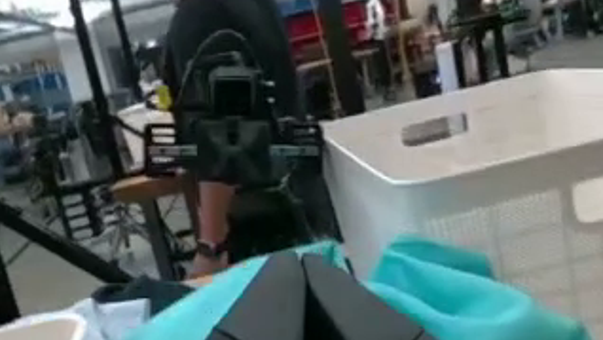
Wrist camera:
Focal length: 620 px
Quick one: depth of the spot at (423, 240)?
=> 39.1 centimeters or so.
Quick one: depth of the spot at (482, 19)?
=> 561.6 centimeters or so.
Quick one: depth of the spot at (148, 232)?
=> 214.1 centimeters or so.
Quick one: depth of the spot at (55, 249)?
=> 76.5 centimeters or so.
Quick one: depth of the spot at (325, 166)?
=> 68.6 centimeters or so.
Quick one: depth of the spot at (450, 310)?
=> 34.2 centimeters or so.
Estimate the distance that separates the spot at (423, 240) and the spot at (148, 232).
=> Straight line: 186.6 centimeters.
